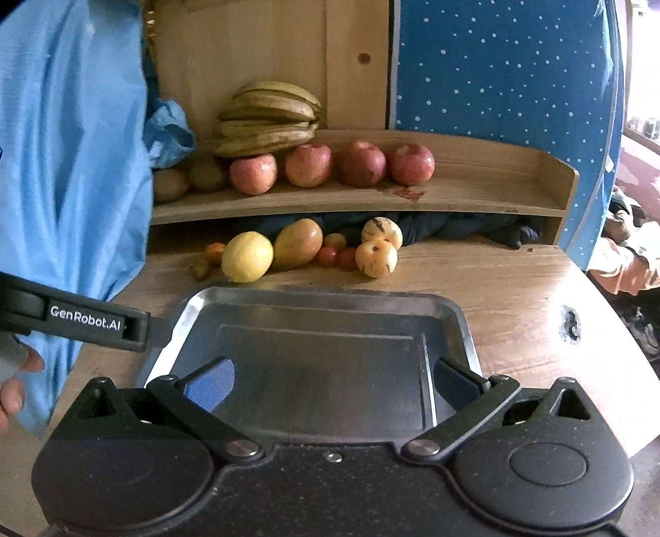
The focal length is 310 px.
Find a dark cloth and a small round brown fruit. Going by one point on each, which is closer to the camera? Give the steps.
Dark cloth: pixel (510, 230), depth ≈ 42.5 cm
Small round brown fruit: pixel (374, 256), depth ≈ 35.1 cm
Comparison: 35.1 < 42.5
Answer: small round brown fruit
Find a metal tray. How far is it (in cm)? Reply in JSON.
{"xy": [328, 366], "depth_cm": 26.5}
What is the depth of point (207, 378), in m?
0.098
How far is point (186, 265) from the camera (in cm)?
38.0
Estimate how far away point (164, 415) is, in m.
0.068
